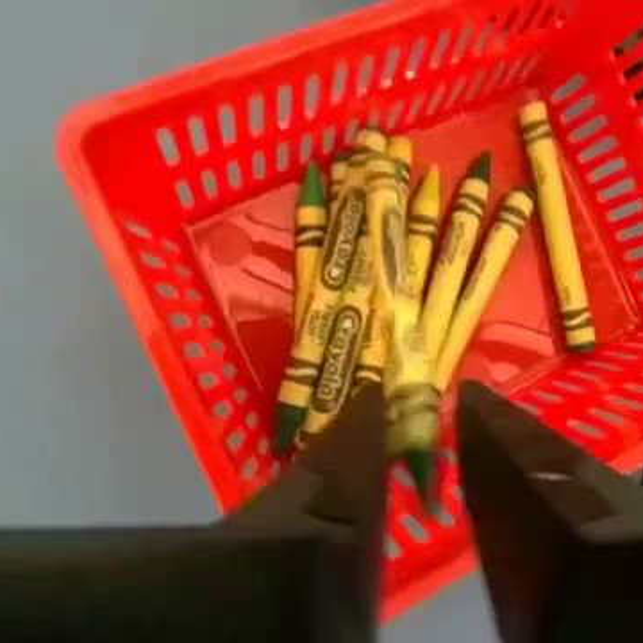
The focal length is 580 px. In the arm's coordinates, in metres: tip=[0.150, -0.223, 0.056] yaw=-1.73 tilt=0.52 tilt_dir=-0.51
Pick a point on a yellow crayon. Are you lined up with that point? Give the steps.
Yellow crayon: at (534, 113)
Spot straight below the gripper: (356, 408)
Offset right in the picture ≈ 0.054 m
Offset up in the picture ≈ 0.092 m
Picture right, in the arm's axes = (cos(yaw), sin(yaw)) = (cos(-1.73), sin(-1.73)) = (-0.159, -0.987)
Picture up, in the arm's axes = (-sin(yaw), cos(yaw)) = (0.987, -0.159)
Move = offset right × picture right + offset up × picture up = 0.054 × (-0.159, -0.987) + 0.092 × (0.987, -0.159) = (0.082, -0.068) m
Goal = tip + move = (0.150, -0.223) + (0.082, -0.068) = (0.232, -0.291) m
Distance to move = √(0.082² + (-0.068)²) = 0.107 m
Lined up (within 0.02 m)? 0.107 ≥ 0.02, so no
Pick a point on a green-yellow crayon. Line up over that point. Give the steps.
Green-yellow crayon: at (333, 274)
Spot straight below the gripper: (356, 408)
Offset right in the picture ≈ -0.011 m
Offset up in the picture ≈ 0.036 m
Picture right, in the arm's axes = (cos(yaw), sin(yaw)) = (cos(-1.73), sin(-1.73)) = (-0.159, -0.987)
Picture up, in the arm's axes = (-sin(yaw), cos(yaw)) = (0.987, -0.159)
Move = offset right × picture right + offset up × picture up = -0.011 × (-0.159, -0.987) + 0.036 × (0.987, -0.159) = (0.037, 0.005) m
Goal = tip + move = (0.150, -0.223) + (0.037, 0.005) = (0.187, -0.218) m
Distance to move = √(0.037² + 0.005²) = 0.037 m
Lined up to begin with (within 0.02 m)? 0.037 ≥ 0.02, so no
